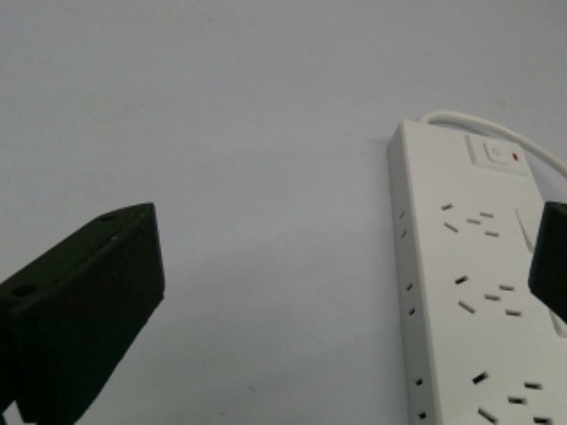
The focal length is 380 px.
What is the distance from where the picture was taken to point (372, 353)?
172 mm

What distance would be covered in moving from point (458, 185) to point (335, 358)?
0.119 metres

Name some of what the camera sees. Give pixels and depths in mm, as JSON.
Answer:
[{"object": "power strip", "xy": [486, 300], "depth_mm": 168}]

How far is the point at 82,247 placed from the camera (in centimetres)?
7.3

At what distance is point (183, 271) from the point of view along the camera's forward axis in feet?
0.605

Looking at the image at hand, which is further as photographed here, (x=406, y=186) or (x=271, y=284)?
(x=406, y=186)

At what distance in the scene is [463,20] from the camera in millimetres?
407

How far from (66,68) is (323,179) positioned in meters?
0.180

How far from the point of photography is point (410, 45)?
1.151ft

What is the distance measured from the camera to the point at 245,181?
0.223 m

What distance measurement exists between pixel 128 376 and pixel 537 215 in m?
0.220

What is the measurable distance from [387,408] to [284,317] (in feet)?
0.192

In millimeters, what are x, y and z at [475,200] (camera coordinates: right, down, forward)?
(108, -6, 206)

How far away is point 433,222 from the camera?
7.58 inches

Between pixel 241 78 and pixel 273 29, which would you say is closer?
pixel 241 78

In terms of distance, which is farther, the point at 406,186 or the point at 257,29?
the point at 257,29

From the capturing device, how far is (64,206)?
0.647 feet

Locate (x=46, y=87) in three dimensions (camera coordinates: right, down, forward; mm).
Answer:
(-142, -76, 244)
